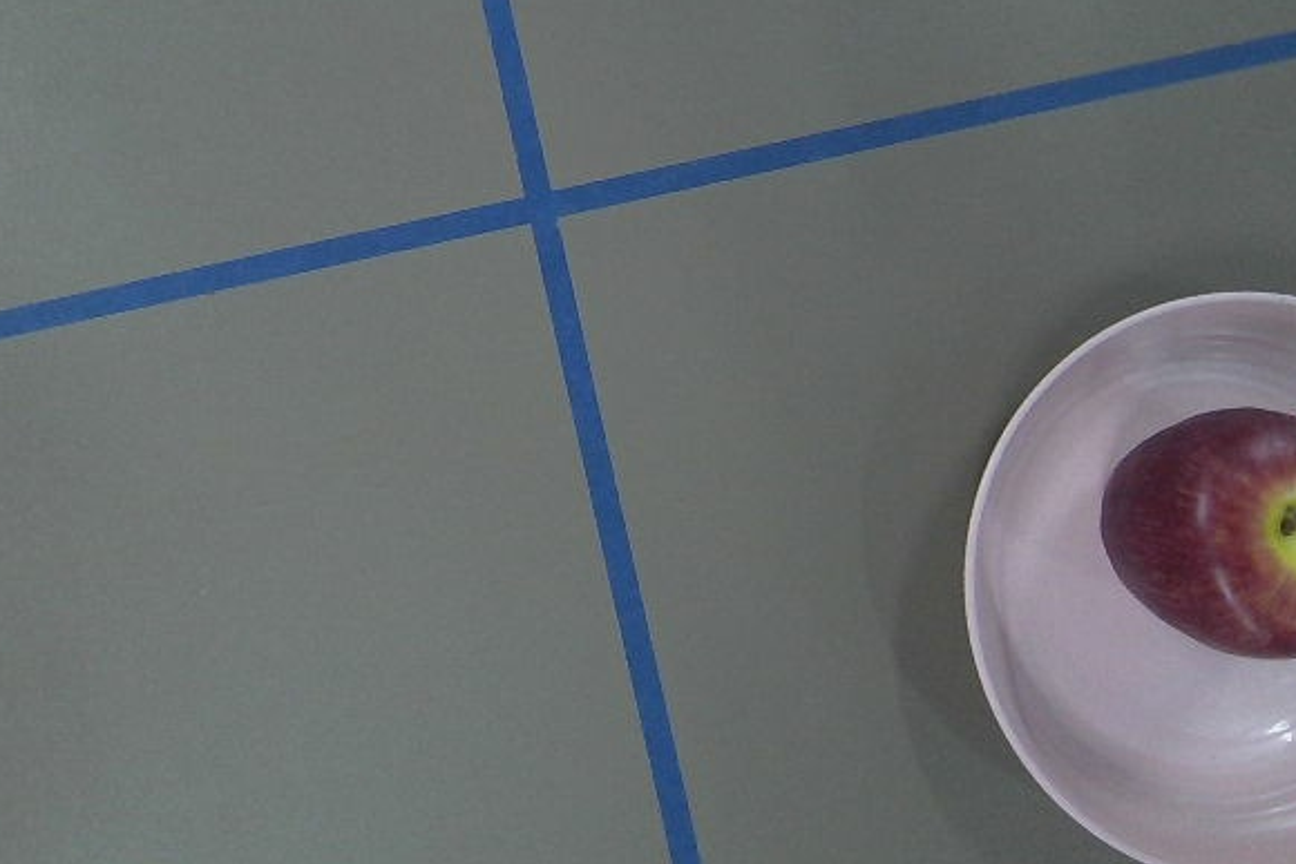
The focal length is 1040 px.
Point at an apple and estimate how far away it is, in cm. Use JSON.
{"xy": [1212, 521], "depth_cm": 30.8}
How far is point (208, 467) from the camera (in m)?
0.370
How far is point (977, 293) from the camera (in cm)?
37.9
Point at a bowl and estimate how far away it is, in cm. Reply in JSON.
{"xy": [1176, 744], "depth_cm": 36.4}
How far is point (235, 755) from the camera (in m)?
0.364
